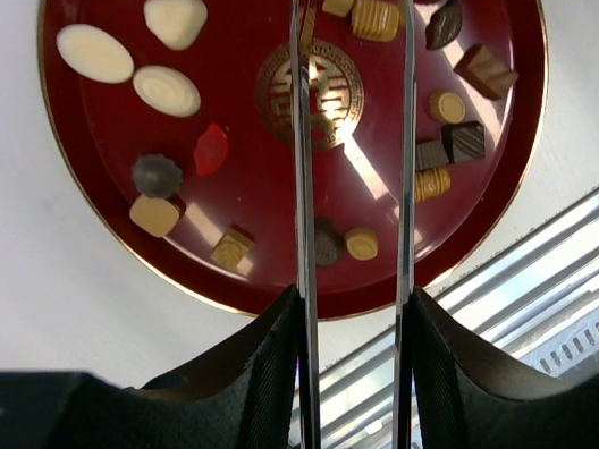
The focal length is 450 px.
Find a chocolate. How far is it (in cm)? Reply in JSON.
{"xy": [445, 25], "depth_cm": 27.5}
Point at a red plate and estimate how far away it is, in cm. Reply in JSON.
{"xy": [107, 127], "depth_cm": 27.9}
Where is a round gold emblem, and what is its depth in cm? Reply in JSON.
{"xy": [336, 85], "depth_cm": 28.8}
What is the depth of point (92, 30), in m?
0.248
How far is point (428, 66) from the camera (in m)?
0.291
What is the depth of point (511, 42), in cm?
29.0
